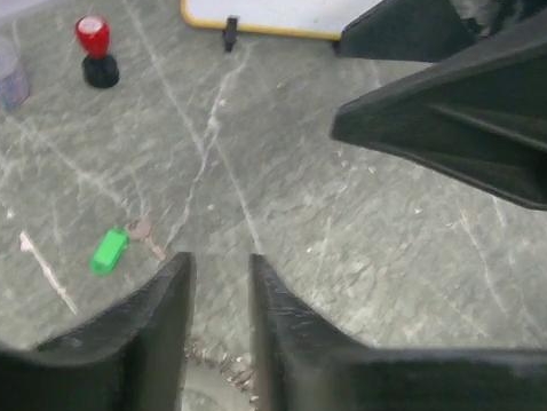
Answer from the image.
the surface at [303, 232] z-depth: 46.1 cm
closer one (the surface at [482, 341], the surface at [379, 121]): The surface at [379, 121]
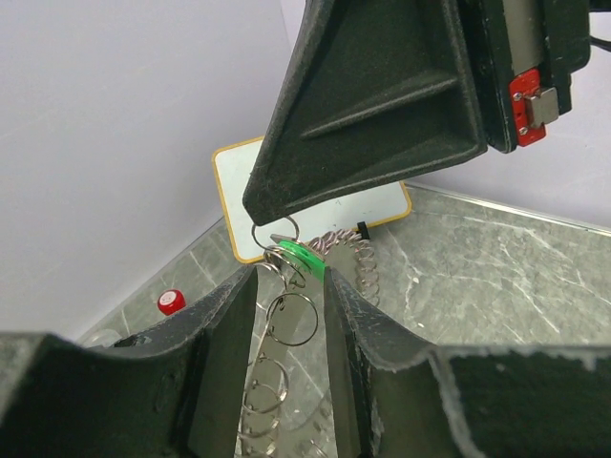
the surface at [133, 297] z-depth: 63.7 cm
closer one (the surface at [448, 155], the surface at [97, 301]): The surface at [448, 155]
